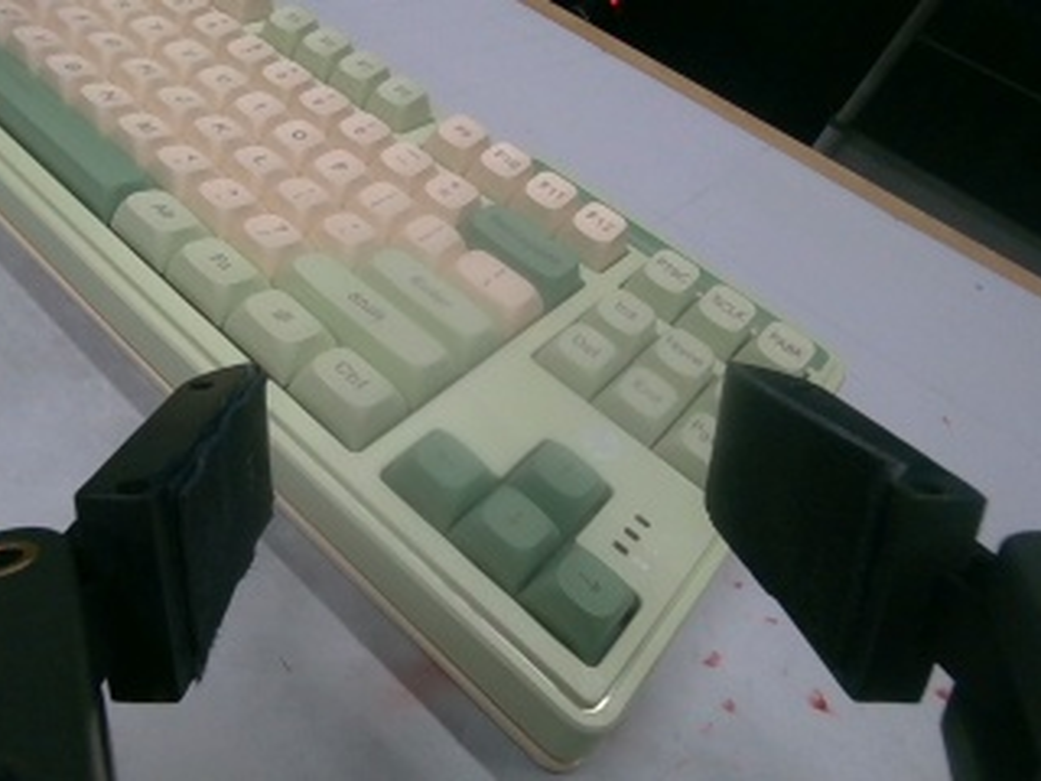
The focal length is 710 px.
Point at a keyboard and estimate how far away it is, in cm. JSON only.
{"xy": [291, 219], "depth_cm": 19.7}
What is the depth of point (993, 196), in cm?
135.6
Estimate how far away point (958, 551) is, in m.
0.07
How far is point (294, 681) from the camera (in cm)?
14.0
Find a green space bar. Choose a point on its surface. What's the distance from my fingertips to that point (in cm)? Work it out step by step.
Where the fingertips would meet: pixel (490, 431), depth: about 11.2 cm
Green space bar: pixel (99, 170), depth: about 18.7 cm
Ahead = object depth - fingertip depth = 18.7 - 11.2 = 7.5 cm
Right of the fingertips: about -9.8 cm
Down from the fingertips: about -6.5 cm
Straight-line distance = sqrt(ahead^2 + right^2 + down^2) = sqrt(7.5^2 + (-9.8)^2 + (-6.5)^2) = 13.9 cm
